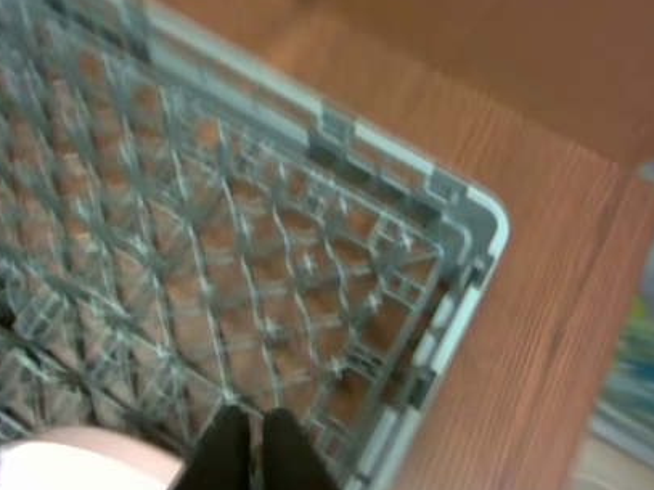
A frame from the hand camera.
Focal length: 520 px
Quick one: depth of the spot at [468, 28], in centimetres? approximately 48.7 cm
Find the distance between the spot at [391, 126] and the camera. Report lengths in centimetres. approximately 52.0 cm
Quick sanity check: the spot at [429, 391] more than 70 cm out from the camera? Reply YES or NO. NO
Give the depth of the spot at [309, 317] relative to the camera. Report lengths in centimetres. approximately 43.8 cm
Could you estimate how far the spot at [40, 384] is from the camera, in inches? approximately 15.1 in
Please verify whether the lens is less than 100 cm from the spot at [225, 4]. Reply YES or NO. YES
